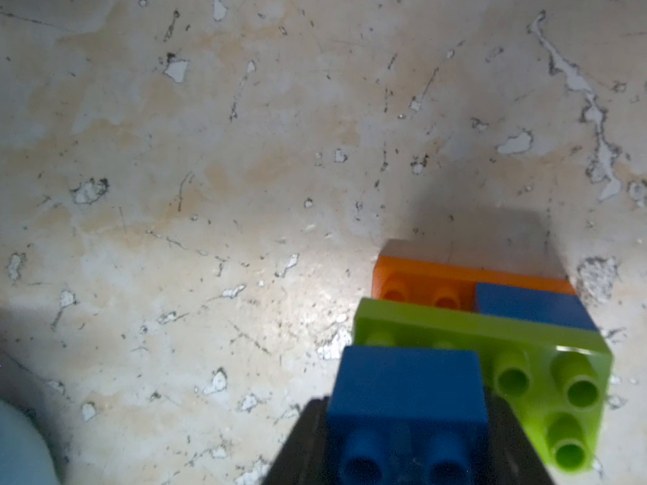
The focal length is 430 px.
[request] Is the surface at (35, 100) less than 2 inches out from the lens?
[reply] No.
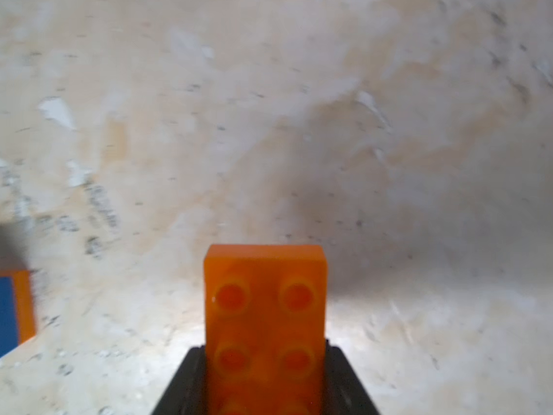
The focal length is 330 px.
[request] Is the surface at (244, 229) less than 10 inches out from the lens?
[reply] Yes.
